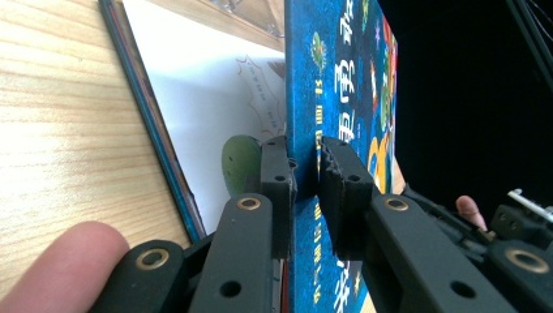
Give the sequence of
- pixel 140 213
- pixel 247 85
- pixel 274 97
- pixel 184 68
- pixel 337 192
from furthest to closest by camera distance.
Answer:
pixel 274 97
pixel 247 85
pixel 184 68
pixel 140 213
pixel 337 192

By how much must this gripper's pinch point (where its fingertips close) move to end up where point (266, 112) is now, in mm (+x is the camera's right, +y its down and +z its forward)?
(-17, -35, 101)

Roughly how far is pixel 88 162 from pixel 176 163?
38mm

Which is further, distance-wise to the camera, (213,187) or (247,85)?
(247,85)

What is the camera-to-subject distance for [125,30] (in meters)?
0.13

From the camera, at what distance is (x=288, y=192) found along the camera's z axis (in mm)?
79

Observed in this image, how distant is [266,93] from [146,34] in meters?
0.10

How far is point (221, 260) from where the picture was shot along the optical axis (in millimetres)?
54

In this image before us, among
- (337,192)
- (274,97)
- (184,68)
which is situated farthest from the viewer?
(274,97)

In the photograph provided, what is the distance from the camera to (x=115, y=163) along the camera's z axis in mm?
109

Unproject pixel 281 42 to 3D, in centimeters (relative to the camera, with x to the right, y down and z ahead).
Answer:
(0.4, -11.3, 28.0)

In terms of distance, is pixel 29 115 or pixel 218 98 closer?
pixel 29 115

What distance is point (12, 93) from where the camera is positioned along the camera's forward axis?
90mm

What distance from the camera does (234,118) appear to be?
0.18m

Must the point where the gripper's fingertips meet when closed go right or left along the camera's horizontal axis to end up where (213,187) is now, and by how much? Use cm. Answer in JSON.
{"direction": "left", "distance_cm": 4.2}

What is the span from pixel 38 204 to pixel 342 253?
0.09m

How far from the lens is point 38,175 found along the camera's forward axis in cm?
8.8

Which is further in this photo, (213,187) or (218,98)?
(218,98)

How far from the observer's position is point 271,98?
0.744 feet

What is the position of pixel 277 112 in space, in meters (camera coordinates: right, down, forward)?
(0.000, -0.035, 0.226)

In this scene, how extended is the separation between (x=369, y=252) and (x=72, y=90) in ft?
0.38

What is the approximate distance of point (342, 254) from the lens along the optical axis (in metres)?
0.08

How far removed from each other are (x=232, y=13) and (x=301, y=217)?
0.19 m

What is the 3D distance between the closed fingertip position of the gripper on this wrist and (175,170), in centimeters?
6.0

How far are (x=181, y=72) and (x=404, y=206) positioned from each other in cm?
13.3

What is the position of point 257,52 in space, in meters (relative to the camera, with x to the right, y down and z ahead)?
(-0.016, -0.085, 0.232)

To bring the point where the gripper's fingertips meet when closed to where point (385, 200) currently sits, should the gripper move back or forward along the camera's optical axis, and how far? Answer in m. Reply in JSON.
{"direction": "back", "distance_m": 0.038}
